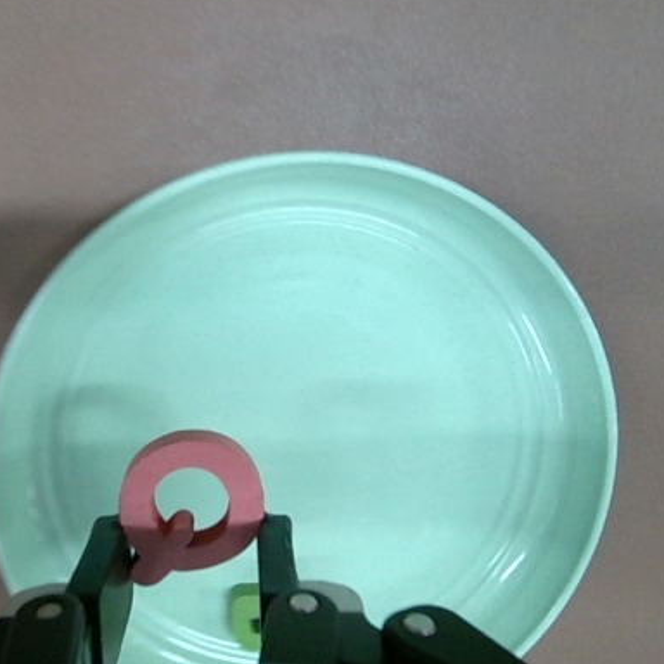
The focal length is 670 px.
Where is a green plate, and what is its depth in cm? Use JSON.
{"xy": [332, 310], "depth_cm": 21.8}
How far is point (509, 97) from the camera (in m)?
0.213
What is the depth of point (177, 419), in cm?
22.2
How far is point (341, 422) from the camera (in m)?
0.226
